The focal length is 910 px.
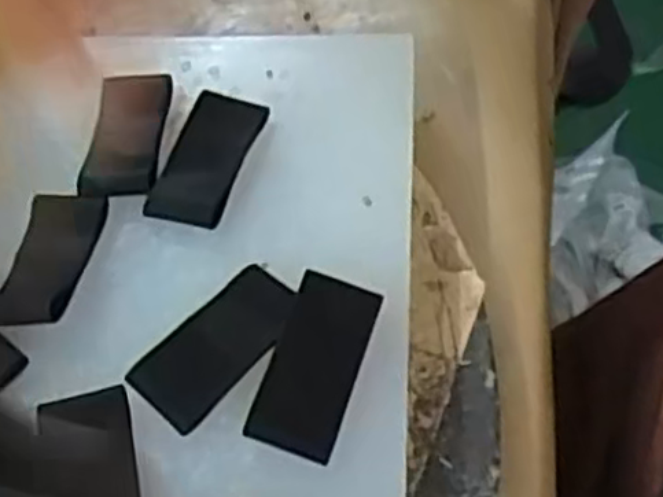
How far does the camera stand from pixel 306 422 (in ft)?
0.94

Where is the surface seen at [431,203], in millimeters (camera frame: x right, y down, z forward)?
(40, -18, 360)

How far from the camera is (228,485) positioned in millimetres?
276

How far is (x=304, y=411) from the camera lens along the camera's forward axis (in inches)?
11.29

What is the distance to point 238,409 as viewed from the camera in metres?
0.29

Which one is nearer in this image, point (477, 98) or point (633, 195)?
point (477, 98)

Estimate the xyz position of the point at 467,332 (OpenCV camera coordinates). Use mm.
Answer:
(49, 30, 327)

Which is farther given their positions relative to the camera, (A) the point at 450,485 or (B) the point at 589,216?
(B) the point at 589,216

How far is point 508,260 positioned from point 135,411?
0.15 meters

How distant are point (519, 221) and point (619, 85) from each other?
3.432ft

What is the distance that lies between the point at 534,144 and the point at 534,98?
0.083 feet

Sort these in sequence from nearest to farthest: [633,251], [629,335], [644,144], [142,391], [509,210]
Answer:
[142,391], [509,210], [629,335], [633,251], [644,144]

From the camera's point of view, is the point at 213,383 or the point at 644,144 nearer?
the point at 213,383

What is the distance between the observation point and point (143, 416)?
290 mm

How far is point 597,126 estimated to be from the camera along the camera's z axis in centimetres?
130.6

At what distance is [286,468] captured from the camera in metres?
0.28

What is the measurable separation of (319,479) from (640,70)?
47.94 inches

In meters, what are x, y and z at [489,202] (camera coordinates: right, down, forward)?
(0.065, -0.019, 0.375)

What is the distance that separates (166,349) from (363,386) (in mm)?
65

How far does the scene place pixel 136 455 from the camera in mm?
284

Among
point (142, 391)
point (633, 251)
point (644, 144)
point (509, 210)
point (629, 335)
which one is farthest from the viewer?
point (644, 144)

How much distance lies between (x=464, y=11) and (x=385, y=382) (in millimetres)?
214

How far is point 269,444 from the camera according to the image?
281 mm
